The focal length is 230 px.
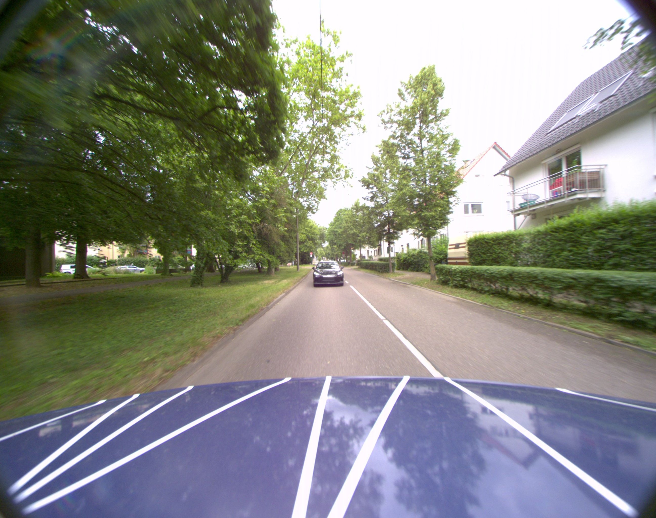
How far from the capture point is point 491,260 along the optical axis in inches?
475

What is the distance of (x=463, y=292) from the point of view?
9.12m

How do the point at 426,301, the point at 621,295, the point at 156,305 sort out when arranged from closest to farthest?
the point at 621,295, the point at 426,301, the point at 156,305

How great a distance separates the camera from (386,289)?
1211 centimetres

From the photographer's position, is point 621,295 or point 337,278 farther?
point 337,278

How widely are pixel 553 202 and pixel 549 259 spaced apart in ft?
11.3

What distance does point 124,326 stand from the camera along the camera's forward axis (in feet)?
20.0

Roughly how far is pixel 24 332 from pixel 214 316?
458cm

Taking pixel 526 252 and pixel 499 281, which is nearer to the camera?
pixel 499 281

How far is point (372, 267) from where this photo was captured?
27356 millimetres

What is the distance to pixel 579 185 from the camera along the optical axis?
31.7 feet

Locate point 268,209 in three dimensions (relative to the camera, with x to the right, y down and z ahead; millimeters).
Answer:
(-3805, -3275, 14351)

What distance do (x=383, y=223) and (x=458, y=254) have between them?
7.72m

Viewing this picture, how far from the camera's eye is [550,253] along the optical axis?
890cm

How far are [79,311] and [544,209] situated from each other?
2025 cm

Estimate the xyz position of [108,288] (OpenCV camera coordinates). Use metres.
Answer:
(-13.71, 1.66, 14.28)

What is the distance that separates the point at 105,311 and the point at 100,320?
1503 mm

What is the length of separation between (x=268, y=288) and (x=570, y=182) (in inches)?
595

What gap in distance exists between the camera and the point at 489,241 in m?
12.0

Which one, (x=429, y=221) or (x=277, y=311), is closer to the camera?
(x=277, y=311)

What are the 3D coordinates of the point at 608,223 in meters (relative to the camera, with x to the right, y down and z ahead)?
(8.56, -1.15, 7.06)

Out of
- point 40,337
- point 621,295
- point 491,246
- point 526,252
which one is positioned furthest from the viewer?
point 491,246

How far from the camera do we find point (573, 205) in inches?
412
